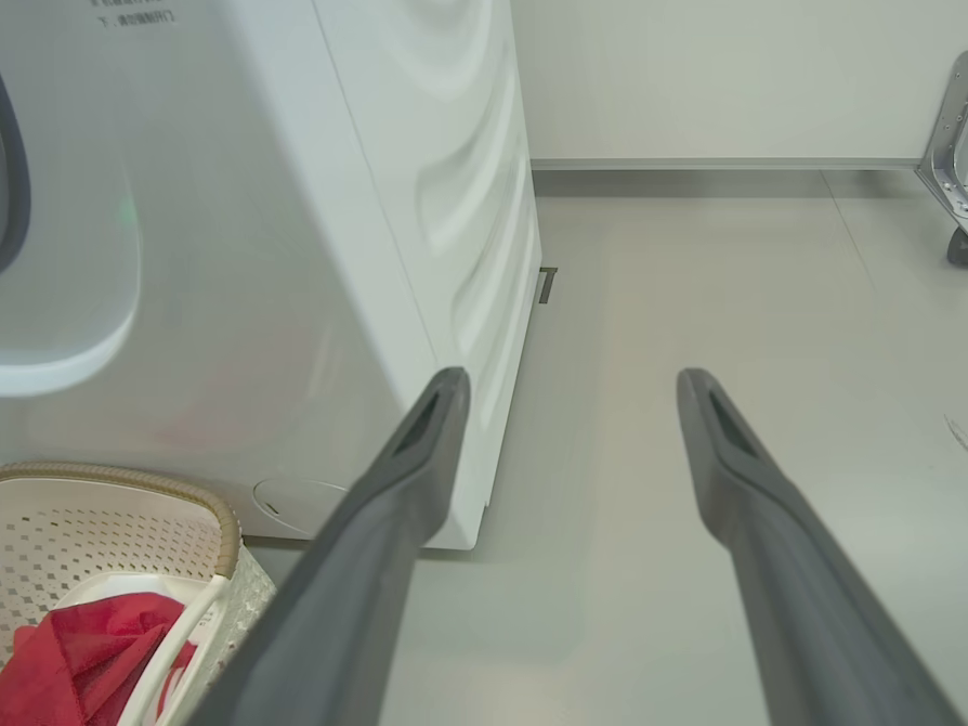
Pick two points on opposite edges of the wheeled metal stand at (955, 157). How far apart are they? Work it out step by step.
Physical span ≈ 26.4 cm
Opposite edges: (950, 77), (963, 265)
Apparent span = √((963 - 950)² + (265 - 77)²) = 188 px
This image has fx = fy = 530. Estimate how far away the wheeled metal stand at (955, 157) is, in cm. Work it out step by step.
Depth = focal length × physical span / apparent span = 530 × 26.4 / 188 = 74.4 cm
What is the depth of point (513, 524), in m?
0.52
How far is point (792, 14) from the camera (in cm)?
68.6
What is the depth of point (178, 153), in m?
0.22
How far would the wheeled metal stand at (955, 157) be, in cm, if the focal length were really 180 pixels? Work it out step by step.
Depth = focal length × physical span / apparent span = 180 × 26.4 / 188 = 25.3 cm
